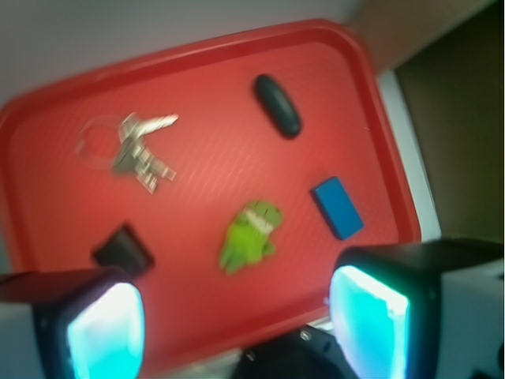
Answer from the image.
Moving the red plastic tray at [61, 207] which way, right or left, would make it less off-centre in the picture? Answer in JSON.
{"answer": "right"}

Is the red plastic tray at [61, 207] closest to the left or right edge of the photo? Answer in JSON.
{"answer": "left"}

